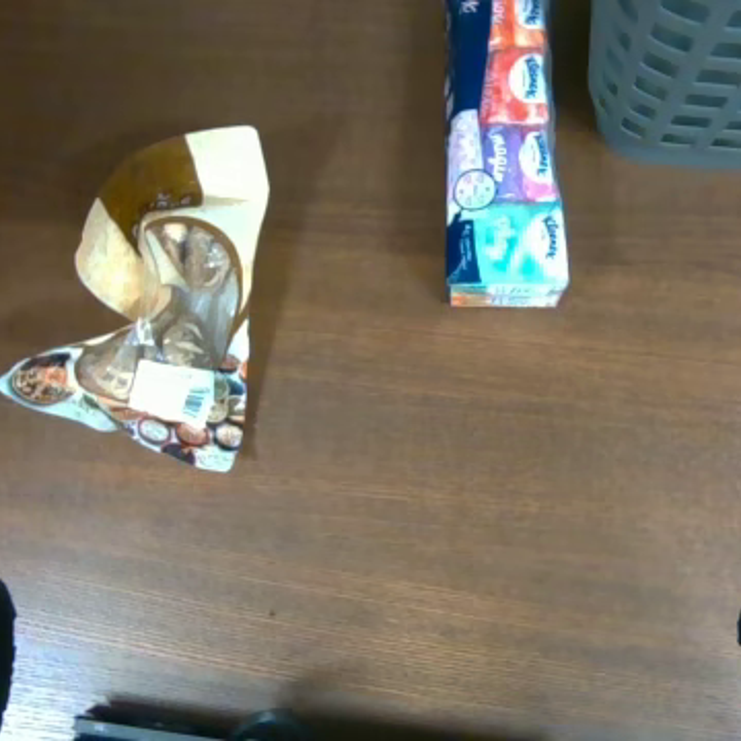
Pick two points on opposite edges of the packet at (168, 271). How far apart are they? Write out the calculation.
True size ~ 19.9 cm
Edges: (112, 430), (219, 129)
Size in pixels = sqrt((219 - 112)**2 + (430 - 129)**2) = 319 px
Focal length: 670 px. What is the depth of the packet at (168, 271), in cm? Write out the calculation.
Distance from the camera = focal length * true size / size in pixels = 670 * 19.9 / 319 = 41.8 cm
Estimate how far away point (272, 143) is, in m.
0.490
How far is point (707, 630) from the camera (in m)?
0.400
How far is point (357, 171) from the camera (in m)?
0.480
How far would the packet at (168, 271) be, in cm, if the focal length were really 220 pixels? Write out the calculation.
Distance from the camera = focal length * true size / size in pixels = 220 * 19.9 / 319 = 13.7 cm
